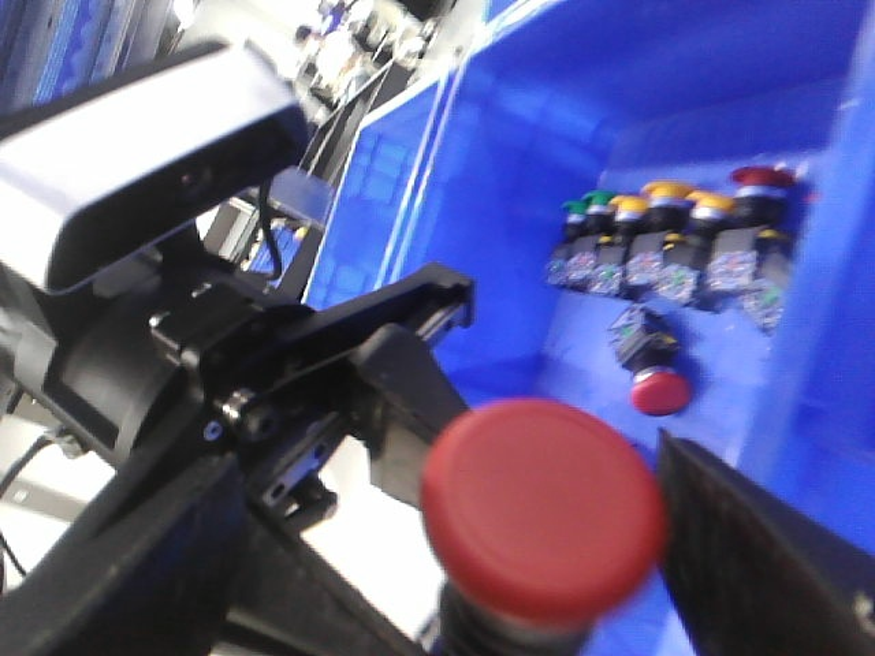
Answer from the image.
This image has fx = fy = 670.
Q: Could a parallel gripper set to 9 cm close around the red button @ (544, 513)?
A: Yes.
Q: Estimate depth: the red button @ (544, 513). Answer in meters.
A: Around 0.103 m.
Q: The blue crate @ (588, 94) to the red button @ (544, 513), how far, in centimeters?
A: Around 51.1 cm.
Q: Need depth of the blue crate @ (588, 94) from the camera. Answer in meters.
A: Around 0.556 m.
